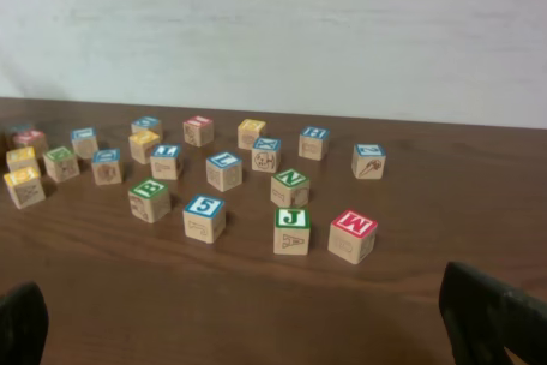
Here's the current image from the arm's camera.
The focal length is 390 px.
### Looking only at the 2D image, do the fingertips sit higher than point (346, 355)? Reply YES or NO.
YES

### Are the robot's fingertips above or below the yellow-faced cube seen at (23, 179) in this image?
below

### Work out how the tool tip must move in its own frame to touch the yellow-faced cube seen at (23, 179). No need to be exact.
0.22 meters left / 0.11 meters down / 0.30 meters forward

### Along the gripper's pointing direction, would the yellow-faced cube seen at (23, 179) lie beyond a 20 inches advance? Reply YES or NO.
NO

